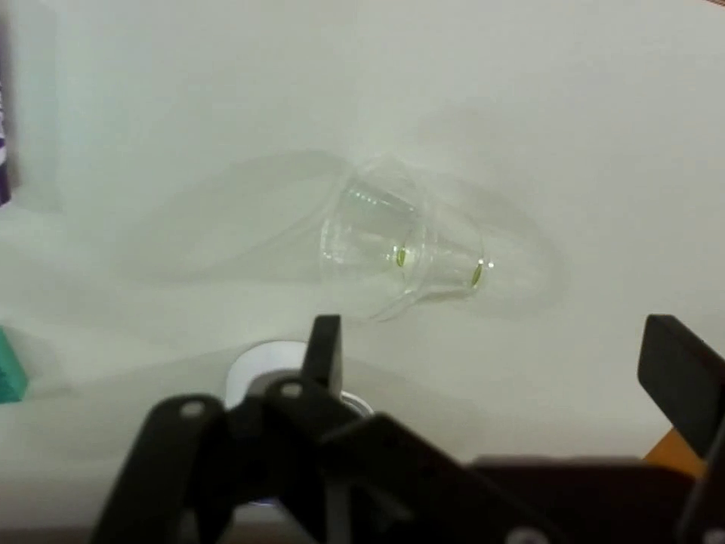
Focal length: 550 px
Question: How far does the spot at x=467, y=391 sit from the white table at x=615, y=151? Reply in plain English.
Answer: The straight-line distance between the white table at x=615, y=151 and the spot at x=467, y=391 is 254 mm.

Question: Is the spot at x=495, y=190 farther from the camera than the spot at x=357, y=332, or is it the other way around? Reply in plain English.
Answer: Of the spot at x=495, y=190 and the spot at x=357, y=332, the camera is farther from the spot at x=357, y=332.

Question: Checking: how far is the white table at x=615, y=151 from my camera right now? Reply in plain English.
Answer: The white table at x=615, y=151 lies at roughly 366 mm from the camera.

